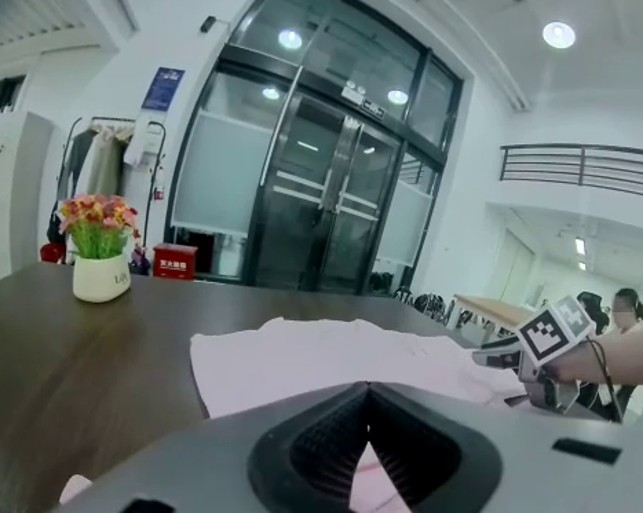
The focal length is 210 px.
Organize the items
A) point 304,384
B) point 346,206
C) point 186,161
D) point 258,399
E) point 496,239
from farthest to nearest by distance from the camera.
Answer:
point 496,239
point 346,206
point 186,161
point 304,384
point 258,399

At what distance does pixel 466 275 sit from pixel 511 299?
11.177 ft

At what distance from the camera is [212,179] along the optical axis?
219.0 centimetres

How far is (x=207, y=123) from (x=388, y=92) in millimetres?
2426

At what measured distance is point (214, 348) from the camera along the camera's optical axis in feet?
0.882

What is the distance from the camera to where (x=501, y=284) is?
4234mm

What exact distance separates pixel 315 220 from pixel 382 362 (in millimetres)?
2381

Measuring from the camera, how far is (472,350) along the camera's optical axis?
1.308 ft

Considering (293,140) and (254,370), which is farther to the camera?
(293,140)

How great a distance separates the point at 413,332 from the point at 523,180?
13.686 feet

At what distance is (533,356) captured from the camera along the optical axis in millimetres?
167

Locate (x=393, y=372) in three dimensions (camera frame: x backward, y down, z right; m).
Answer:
(-0.298, 0.193, 0.114)

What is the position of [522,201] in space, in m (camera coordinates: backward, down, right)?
(-2.543, -1.074, 3.374)

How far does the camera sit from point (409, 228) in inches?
123.33

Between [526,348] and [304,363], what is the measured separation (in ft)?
1.067

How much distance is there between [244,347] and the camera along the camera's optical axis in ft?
0.957

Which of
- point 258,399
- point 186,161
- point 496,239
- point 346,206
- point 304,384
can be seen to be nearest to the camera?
point 258,399

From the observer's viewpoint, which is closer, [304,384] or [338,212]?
[304,384]

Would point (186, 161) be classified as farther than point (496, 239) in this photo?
No

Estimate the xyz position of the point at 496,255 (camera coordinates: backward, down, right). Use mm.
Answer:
(-3702, -123, 3918)

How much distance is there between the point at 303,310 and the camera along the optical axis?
0.502 metres

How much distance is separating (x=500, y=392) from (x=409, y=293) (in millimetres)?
2784

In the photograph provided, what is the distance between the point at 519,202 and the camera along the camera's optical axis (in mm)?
2583
